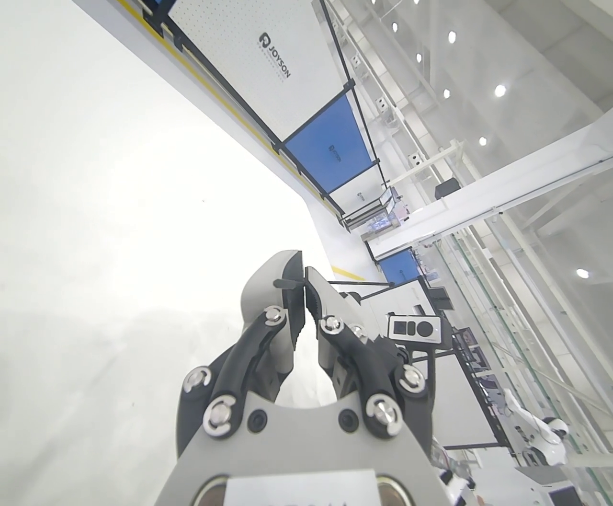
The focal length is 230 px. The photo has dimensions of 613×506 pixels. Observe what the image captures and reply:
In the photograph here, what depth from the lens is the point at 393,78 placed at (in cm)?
431.8

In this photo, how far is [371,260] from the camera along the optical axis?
459.0 centimetres

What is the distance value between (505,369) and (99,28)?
5959 millimetres

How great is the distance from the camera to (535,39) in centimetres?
212.5

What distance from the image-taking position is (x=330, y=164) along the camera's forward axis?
9.974 feet

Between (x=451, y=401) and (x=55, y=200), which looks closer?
(x=55, y=200)

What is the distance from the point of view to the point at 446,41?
319.1cm

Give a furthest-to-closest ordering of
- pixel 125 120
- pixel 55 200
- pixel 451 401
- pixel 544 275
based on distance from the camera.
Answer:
pixel 544 275 → pixel 451 401 → pixel 125 120 → pixel 55 200

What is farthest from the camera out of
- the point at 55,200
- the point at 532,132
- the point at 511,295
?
the point at 511,295

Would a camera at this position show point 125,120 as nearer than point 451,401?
Yes

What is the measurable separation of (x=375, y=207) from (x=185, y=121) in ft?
13.79

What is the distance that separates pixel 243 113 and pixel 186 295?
2.51m

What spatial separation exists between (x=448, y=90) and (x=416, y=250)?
278.9 cm

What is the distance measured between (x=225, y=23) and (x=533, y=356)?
6.10 m

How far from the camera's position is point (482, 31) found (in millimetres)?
2623

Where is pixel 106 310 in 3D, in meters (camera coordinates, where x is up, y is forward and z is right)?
(-0.032, 0.158, -0.145)

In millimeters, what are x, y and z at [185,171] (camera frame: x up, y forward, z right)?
(128, 289, -158)

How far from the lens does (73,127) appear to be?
185mm

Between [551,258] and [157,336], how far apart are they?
16.576ft

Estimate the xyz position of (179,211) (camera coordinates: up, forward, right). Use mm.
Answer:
(65, 254, -146)

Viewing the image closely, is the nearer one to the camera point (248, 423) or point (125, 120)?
point (248, 423)

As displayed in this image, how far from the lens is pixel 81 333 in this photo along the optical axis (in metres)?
0.14

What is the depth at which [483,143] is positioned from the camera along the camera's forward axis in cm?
348.4
